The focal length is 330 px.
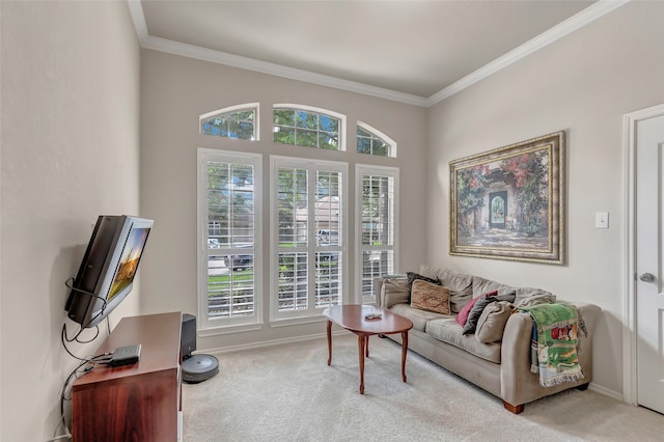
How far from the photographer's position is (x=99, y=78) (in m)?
1.81

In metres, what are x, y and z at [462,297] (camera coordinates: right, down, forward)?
(1.40, 0.82, 3.52)

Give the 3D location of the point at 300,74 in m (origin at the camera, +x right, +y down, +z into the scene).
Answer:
(-0.37, -1.70, 3.78)

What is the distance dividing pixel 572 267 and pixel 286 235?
276 centimetres

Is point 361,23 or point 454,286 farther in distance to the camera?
point 454,286

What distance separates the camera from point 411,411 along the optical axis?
2.31 meters

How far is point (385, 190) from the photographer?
14.3ft

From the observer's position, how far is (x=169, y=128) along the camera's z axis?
325cm

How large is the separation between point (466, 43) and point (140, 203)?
3517 mm

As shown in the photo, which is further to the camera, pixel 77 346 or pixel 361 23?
pixel 361 23

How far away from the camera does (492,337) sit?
243 cm

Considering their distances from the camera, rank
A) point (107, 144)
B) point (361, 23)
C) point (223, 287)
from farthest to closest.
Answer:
point (223, 287)
point (361, 23)
point (107, 144)

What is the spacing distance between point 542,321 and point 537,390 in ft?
1.69

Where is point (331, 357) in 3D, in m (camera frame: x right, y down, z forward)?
(0.00, 1.31, 3.14)

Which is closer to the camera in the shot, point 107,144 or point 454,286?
point 107,144

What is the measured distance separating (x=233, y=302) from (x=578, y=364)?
3057 millimetres

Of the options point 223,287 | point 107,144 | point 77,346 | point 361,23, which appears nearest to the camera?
point 77,346

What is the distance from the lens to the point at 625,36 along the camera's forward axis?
2523 mm

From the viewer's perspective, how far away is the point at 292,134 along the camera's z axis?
387cm

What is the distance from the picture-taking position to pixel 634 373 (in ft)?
8.00

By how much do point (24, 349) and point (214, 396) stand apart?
1767 millimetres

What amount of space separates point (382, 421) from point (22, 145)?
2360 mm

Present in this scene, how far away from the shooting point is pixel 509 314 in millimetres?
2426
